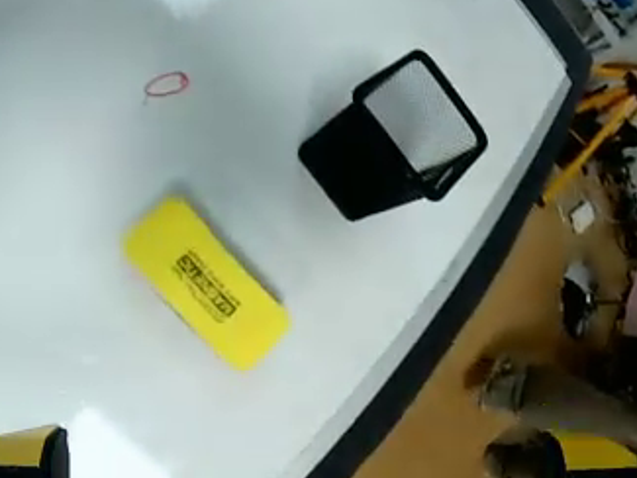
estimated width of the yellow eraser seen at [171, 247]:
4.7 centimetres
